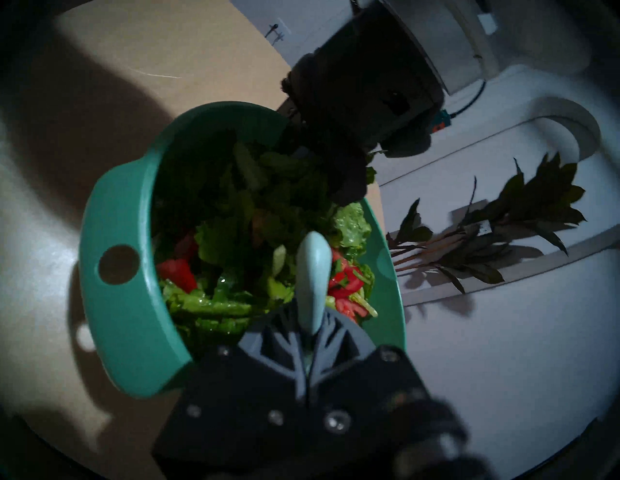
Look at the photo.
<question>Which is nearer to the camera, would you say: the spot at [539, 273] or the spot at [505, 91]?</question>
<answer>spot at [539, 273]</answer>
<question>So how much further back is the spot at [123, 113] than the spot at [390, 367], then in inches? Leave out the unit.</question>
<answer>3.3</answer>
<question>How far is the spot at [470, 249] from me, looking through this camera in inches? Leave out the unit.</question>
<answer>46.3</answer>
